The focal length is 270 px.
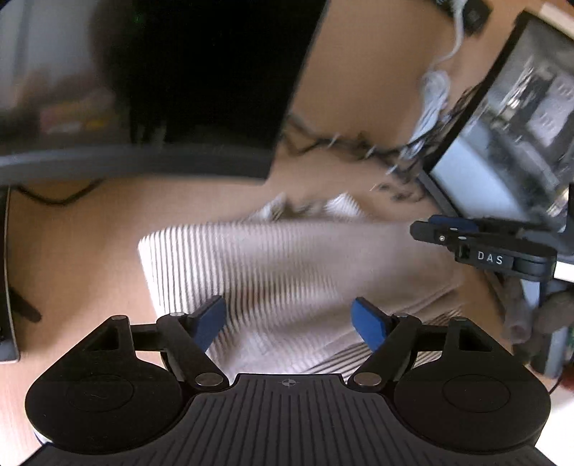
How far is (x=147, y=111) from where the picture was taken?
0.284ft

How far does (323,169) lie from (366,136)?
5.09 inches

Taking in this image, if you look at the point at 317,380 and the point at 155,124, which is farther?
the point at 155,124

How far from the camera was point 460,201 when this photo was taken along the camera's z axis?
36.8 centimetres

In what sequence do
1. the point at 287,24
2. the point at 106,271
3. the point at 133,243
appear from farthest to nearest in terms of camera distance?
the point at 133,243 → the point at 106,271 → the point at 287,24

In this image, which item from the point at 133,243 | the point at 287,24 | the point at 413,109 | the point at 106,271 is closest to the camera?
the point at 287,24

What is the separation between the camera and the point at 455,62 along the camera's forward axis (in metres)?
0.315

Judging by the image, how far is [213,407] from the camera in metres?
0.050

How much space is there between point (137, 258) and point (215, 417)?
149mm

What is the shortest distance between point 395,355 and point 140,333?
85 millimetres

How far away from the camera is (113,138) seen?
0.087 meters

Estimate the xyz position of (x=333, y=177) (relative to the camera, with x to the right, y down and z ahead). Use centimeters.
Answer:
(5.3, -7.4, 32.6)

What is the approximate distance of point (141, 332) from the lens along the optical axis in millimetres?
80

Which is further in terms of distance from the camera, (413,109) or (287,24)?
(413,109)

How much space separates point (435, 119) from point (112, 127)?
0.465 metres

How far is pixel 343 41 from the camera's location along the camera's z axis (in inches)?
9.99

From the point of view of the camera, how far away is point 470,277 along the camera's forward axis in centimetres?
31.5

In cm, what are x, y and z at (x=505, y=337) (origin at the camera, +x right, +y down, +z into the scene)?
(30.2, 14.0, 26.5)

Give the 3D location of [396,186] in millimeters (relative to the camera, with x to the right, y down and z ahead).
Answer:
(164, -79, 386)

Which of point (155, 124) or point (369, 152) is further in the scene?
point (369, 152)

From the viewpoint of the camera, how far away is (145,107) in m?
0.085

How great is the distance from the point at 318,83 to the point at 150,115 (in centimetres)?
26.6

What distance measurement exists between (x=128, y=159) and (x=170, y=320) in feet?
0.229
